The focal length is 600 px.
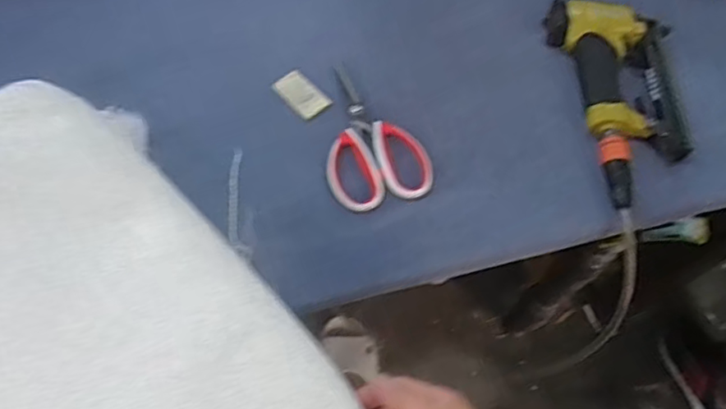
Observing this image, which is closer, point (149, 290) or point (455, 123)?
point (149, 290)

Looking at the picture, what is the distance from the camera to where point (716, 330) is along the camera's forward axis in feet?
4.69

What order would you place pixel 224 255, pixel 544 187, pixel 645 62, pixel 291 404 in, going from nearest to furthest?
pixel 291 404 → pixel 224 255 → pixel 544 187 → pixel 645 62

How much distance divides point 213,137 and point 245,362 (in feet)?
0.94

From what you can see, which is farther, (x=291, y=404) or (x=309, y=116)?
(x=309, y=116)

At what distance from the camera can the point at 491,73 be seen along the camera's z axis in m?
0.70

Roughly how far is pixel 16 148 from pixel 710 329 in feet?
4.92

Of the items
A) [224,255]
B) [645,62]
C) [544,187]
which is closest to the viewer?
[224,255]

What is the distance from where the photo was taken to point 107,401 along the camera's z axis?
0.41m

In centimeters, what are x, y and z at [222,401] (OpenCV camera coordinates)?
(-9.8, 13.7, 41.8)

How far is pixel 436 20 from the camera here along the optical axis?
736 millimetres

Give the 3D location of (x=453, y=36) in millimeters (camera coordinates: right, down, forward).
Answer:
(110, -203, 727)

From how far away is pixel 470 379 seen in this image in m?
1.31

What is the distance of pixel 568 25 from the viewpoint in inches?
27.34

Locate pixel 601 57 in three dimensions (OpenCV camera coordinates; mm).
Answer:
(276, -170, 694)

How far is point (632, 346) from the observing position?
4.503ft

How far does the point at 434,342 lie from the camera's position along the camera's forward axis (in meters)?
1.34

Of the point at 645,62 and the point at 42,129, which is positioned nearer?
the point at 42,129

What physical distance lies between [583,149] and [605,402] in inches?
34.84

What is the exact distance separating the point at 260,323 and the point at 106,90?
36.7 centimetres

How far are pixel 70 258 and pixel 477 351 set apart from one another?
41.21 inches

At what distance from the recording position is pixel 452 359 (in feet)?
4.36

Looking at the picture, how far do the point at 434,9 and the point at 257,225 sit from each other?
0.36 m
